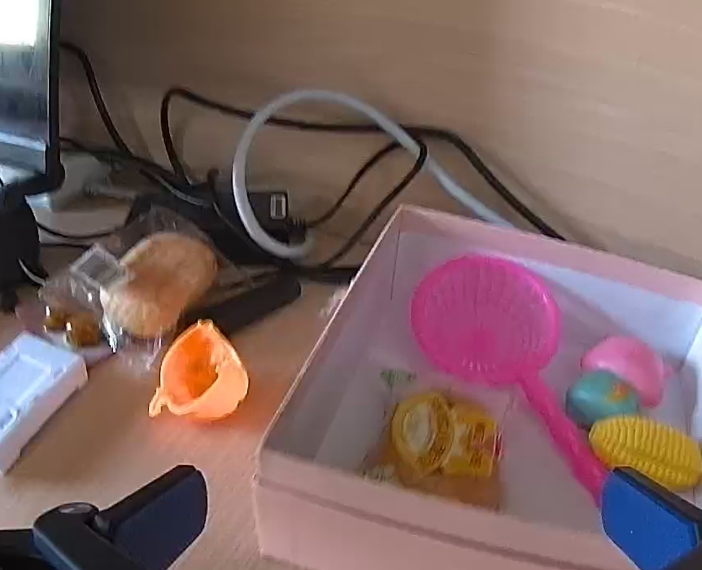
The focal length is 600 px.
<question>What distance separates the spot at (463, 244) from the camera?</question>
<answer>about 32.9 cm</answer>
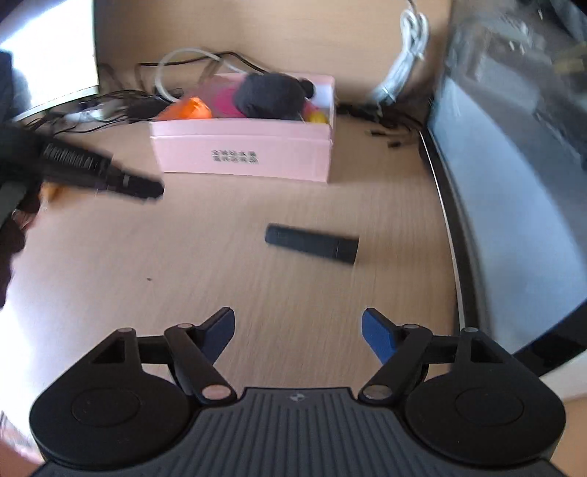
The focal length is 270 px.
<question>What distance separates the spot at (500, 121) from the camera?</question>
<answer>about 15.3 cm</answer>
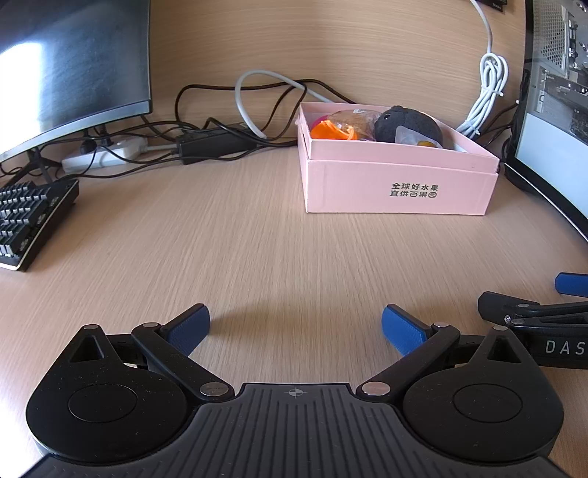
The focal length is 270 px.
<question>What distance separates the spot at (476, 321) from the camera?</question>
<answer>about 14.8 cm</answer>
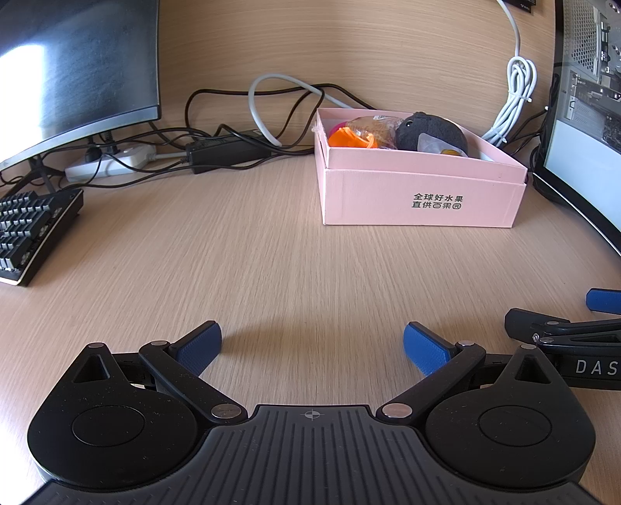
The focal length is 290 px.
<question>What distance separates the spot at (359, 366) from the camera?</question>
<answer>about 14.0 cm</answer>
